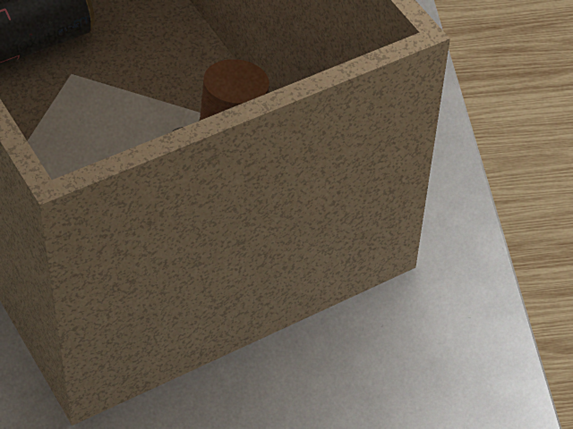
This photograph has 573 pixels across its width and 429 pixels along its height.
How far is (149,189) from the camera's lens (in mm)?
878

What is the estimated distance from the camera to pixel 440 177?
114.8cm

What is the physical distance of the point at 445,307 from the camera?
107.5cm

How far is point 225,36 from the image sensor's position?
121.4 centimetres

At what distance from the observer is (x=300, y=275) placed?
1.024 metres

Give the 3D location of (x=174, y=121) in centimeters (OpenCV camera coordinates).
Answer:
(-8.2, -6.8, 116.2)

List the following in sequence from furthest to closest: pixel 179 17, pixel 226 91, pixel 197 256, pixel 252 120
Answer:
pixel 179 17 > pixel 226 91 > pixel 197 256 > pixel 252 120

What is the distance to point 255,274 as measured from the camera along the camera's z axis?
0.995 m

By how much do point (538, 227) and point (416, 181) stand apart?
0.931 meters

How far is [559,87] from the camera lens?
2.071 metres

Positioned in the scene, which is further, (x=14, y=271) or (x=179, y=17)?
(x=179, y=17)

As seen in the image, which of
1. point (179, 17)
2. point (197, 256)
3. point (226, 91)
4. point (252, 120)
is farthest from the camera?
point (179, 17)

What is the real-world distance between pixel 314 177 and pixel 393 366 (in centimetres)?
16.1

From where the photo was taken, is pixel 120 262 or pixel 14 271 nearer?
pixel 120 262

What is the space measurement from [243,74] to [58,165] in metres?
0.165

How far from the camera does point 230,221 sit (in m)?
0.940

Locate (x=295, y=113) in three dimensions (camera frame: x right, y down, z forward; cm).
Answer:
(0.5, -5.7, 89.8)

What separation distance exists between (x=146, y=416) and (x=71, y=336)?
10.2 cm

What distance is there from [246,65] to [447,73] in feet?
0.702

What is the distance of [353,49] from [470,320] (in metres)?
0.201

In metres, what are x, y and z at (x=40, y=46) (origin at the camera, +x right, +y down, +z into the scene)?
(-0.184, -0.125, 1.190)

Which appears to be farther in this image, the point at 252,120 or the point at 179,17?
the point at 179,17

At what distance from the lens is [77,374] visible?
0.970 m
